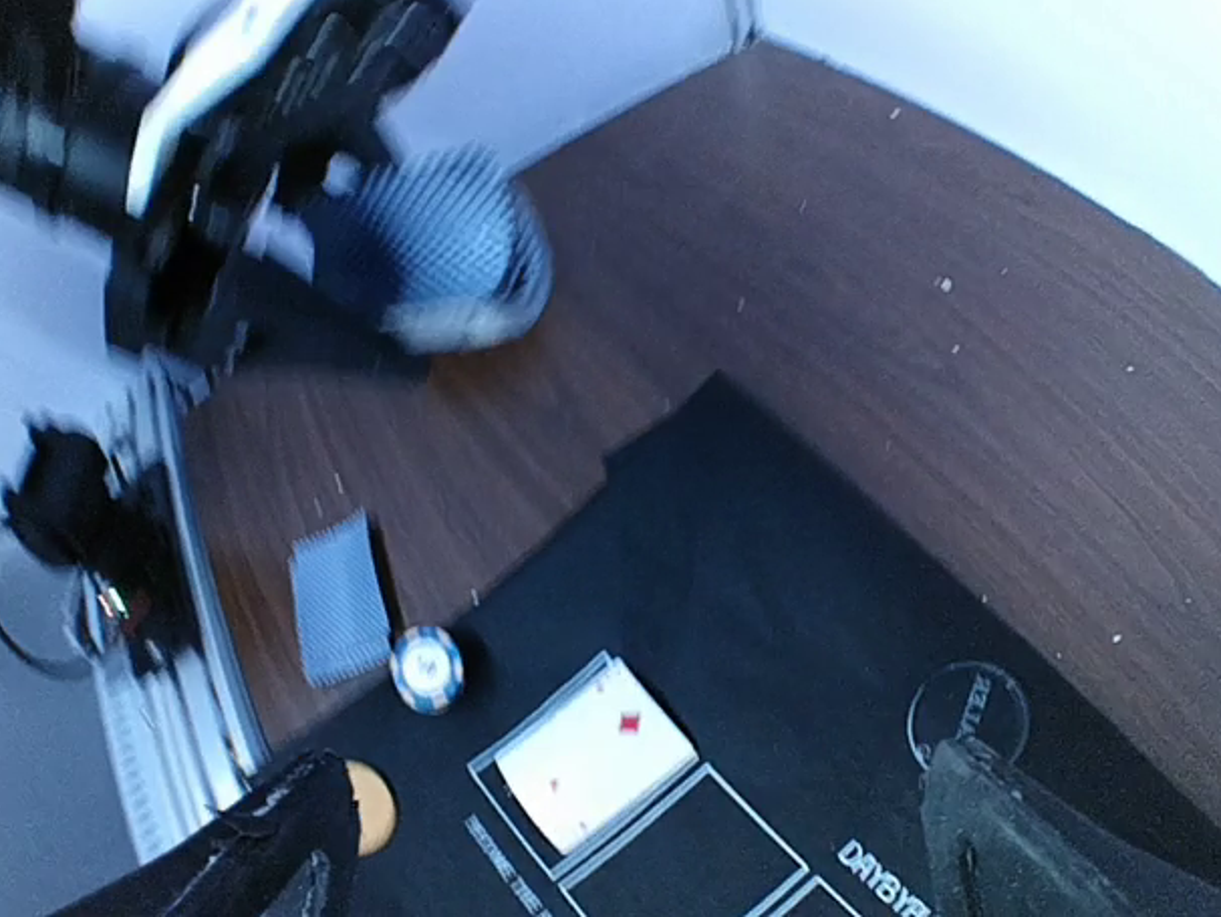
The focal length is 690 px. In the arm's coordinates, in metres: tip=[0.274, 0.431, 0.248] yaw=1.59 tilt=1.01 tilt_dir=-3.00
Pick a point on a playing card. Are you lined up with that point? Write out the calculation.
Playing card: pixel (605, 750)
Going straight down, the gripper lands at: (739, 817)
Gap right in the image ≈ -0.064 m
Gap up in the image ≈ 0.037 m
Image right, in the arm's axes = (cos(yaw), sin(yaw)) = (cos(1.59), sin(1.59)) = (-0.019, 1.000)
Image up, in the arm's axes = (-sin(yaw), cos(yaw)) = (-1.000, -0.019)
Move = gap right * image right + gap up * image up = -0.064 * (-0.019, 1.000) + 0.037 * (-1.000, -0.019) = (-0.036, -0.065) m
Target = tip + move = (0.274, 0.431) + (-0.036, -0.065) = (0.238, 0.366) m
Distance to move = sqrt((-0.036)^2 + (-0.065)^2) = 0.074 m
Lined up (within 0.02 m)? 0.074 >= 0.02, so no
